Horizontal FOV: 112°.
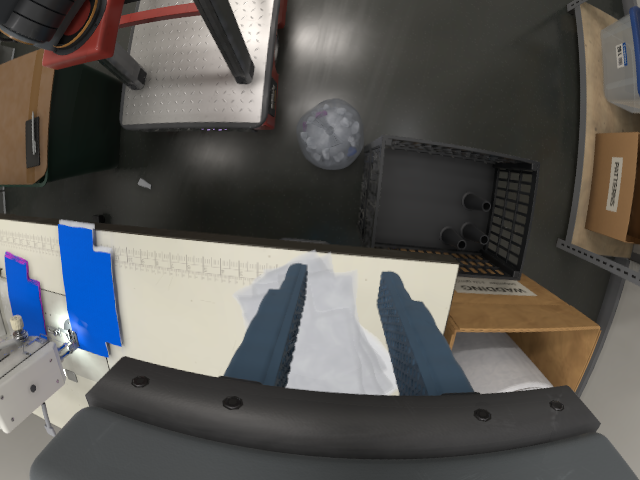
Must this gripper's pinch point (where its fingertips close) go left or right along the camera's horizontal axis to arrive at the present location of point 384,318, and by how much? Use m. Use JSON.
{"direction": "right", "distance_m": 0.021}

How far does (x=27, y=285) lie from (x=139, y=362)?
632 mm

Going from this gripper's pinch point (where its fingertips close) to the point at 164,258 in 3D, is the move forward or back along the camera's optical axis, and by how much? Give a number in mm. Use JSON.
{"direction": "forward", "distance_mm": 218}

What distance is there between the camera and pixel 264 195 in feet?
3.809

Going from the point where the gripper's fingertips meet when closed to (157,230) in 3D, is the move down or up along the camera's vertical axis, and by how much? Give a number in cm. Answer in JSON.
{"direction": "up", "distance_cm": 4.3}

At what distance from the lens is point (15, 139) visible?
70.1 centimetres

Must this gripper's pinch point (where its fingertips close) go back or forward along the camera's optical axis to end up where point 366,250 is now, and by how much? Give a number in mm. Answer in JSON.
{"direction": "forward", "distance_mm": 225}

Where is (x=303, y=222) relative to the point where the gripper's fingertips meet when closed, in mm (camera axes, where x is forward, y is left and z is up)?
(971, 74, 91)

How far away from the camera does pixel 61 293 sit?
0.451 metres

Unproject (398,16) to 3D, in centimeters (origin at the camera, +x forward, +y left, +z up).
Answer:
(98.5, -28.6, 81.6)

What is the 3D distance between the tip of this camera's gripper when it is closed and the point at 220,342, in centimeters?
31.6

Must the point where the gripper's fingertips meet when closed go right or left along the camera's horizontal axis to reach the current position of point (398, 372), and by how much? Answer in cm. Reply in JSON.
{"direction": "right", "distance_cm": 1.8}

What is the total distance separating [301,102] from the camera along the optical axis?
42.50 inches

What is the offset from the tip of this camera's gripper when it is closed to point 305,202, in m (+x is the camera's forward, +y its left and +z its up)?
(0.954, 0.066, 0.162)

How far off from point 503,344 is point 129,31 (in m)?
1.741

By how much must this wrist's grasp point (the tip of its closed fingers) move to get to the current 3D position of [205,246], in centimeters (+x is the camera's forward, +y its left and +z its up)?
(21.1, 16.6, 2.0)

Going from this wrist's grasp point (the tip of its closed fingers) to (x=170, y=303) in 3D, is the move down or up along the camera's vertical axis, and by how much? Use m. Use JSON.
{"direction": "down", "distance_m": 0.064}

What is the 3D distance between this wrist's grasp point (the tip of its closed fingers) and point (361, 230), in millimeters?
766

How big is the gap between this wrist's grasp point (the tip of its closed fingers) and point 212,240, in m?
0.262

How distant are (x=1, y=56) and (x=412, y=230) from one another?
7.134 ft
